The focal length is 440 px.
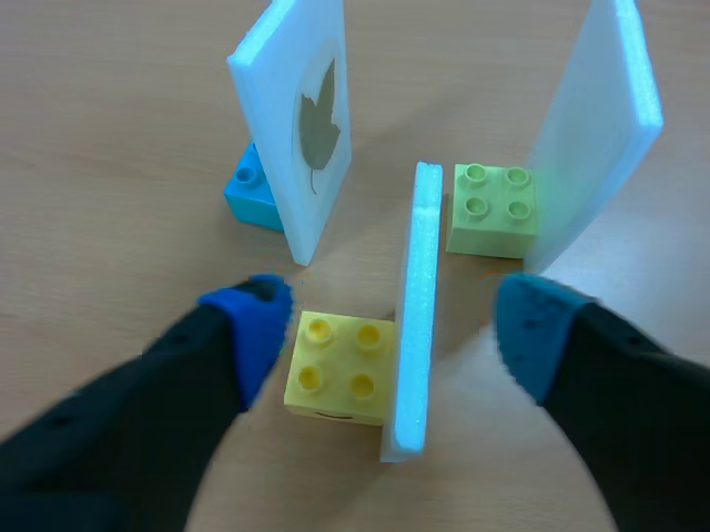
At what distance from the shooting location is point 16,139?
0.20 metres

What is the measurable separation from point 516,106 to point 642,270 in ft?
0.31

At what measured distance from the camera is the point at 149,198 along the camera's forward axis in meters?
0.19

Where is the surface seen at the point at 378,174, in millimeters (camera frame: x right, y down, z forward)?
(9, -44, 192)

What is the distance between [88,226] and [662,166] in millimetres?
252

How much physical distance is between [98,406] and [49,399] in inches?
4.25

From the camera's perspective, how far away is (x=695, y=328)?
0.16 metres

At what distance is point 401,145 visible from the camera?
19.9cm

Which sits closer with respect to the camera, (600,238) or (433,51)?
(600,238)

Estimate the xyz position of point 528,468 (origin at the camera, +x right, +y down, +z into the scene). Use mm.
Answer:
(56, 64, 142)

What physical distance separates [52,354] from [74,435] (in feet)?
0.39

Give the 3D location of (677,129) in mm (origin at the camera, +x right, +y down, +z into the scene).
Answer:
(151, -69, 205)

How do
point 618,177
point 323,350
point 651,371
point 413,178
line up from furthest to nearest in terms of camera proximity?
point 413,178 → point 323,350 → point 618,177 → point 651,371

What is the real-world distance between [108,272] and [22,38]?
15.9 cm

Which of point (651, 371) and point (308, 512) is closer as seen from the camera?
point (651, 371)

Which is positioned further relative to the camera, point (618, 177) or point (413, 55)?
point (413, 55)

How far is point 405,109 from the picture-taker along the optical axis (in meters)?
0.21

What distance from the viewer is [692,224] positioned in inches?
7.19

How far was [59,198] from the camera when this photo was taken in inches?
7.30

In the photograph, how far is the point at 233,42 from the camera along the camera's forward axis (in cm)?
22.9

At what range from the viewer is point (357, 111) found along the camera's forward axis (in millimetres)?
208

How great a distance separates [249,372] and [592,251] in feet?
0.47

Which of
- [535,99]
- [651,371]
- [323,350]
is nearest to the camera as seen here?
[651,371]
